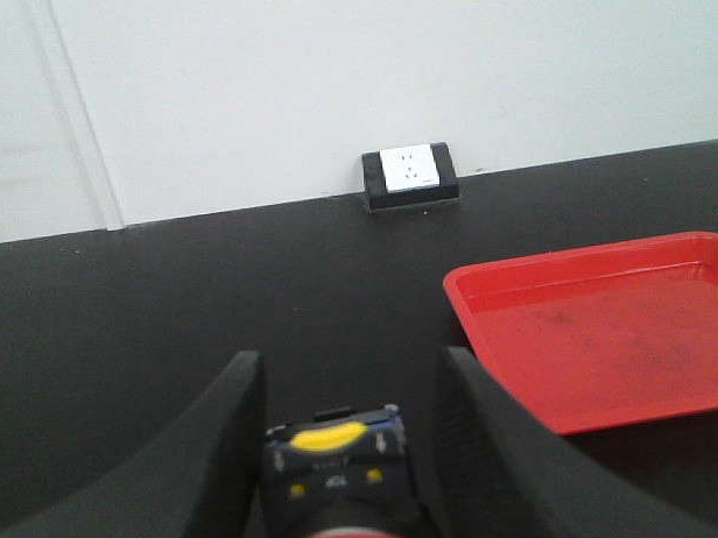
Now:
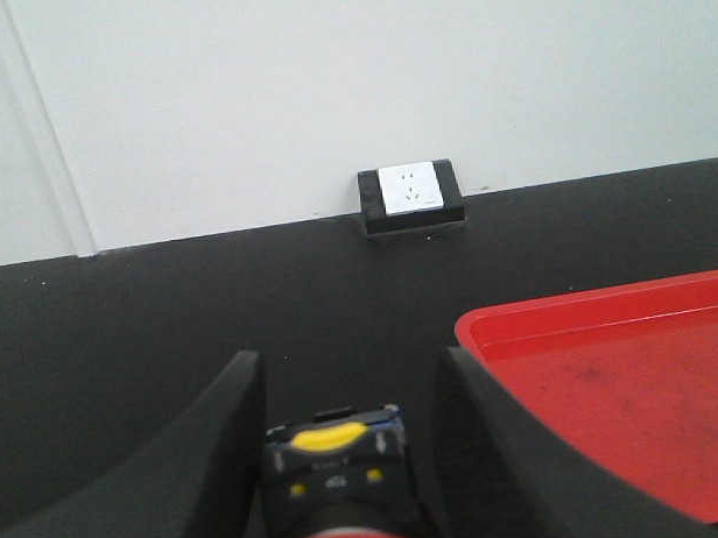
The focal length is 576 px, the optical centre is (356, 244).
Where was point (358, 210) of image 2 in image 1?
[362, 189]
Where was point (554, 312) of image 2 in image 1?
[530, 269]
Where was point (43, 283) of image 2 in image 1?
[78, 252]
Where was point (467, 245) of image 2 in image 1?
[460, 218]
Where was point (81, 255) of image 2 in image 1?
[110, 228]
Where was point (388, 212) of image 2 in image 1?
[389, 189]
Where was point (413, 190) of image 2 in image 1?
[412, 170]
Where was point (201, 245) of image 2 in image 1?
[218, 220]
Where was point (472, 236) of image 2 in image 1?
[465, 211]
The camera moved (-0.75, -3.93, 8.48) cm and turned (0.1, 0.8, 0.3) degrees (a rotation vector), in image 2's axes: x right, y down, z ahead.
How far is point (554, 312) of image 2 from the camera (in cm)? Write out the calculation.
Match in image 1: (530, 269)
Lens distortion: small
Corrected for the turn = (530, 269) rotated by (-0.1, -0.8, -0.3) degrees = (521, 269)
Disparity in y = 269 − 312 = -43 px
Pixels from centre = 269 − 244 = 25 px
Depth = (focal length × move down − pixels from centre × move ahead) / disparity = (576 × (-3.93) − 25 × 8.48) / (-43) = (-2263.68 − 212) / (-43) = -2475.68 / (-43) = 57.6 cm
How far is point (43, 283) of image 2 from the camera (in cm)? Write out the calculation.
Match in image 1: (78, 252)
Lens distortion: small
Corrected for the turn = (78, 252) rotated by (-0.1, -0.8, -0.3) degrees = (68, 255)
Disparity in y = 255 − 283 = -28 px
Pixels from centre = 255 − 244 = 11 px
Depth = (focal length × move down − pixels from centre × move ahead) / disparity = (576 × (-3.93) − 11 × 8.48) / (-28) = (-2263.68 − 93.28) / (-28) = -2356.96 / (-28) = 84.2 cm
